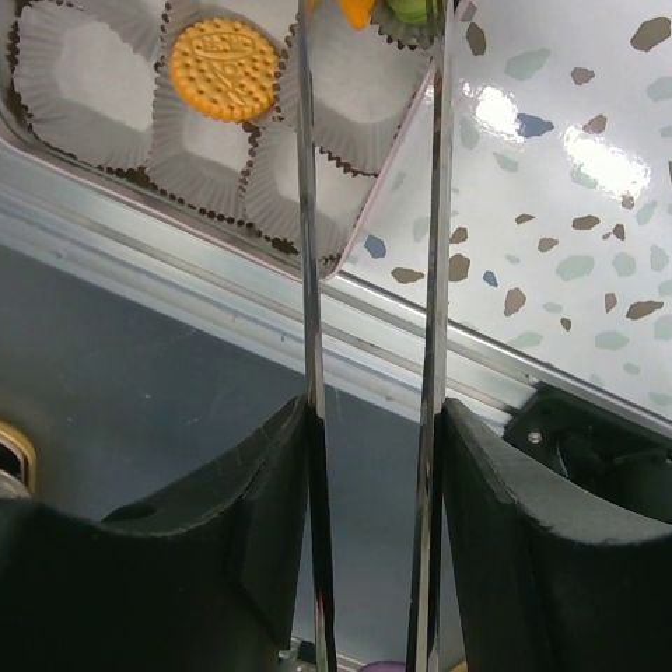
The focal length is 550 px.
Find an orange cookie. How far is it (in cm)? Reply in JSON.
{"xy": [224, 62], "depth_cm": 24.3}
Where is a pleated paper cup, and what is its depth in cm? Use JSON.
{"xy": [84, 87], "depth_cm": 28.5}
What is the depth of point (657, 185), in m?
0.277
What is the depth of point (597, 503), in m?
0.079
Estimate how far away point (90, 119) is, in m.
0.289
